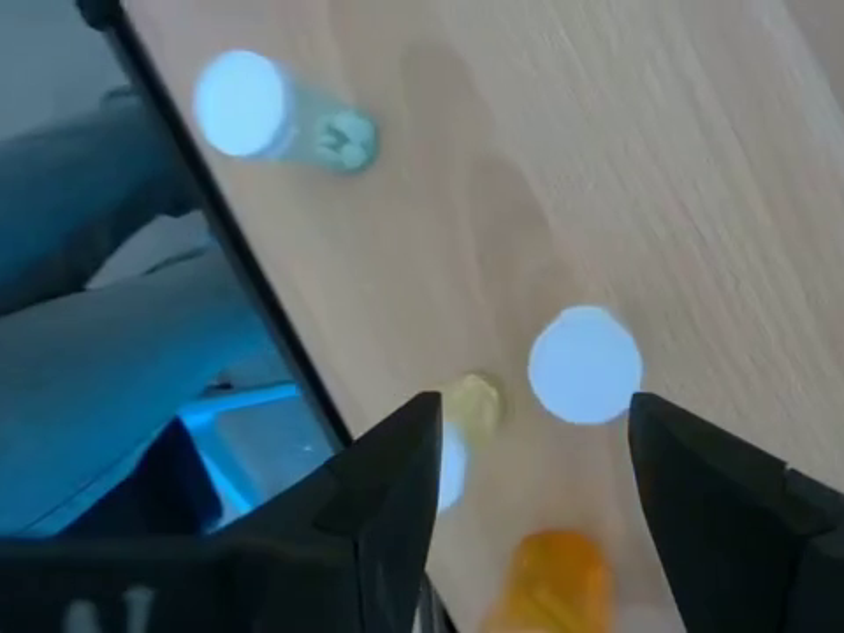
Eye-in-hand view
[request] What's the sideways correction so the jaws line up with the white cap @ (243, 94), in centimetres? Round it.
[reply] 7 cm to the left.
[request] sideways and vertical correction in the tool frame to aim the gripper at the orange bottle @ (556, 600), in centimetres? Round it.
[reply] 1 cm to the right, 9 cm down.
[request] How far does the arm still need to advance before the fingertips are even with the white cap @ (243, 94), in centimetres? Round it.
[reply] 6 cm.
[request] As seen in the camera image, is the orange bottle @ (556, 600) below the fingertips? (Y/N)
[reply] Y.
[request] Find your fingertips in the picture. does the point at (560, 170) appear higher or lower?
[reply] Higher.
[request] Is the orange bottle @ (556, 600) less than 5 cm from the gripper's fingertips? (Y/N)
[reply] N.
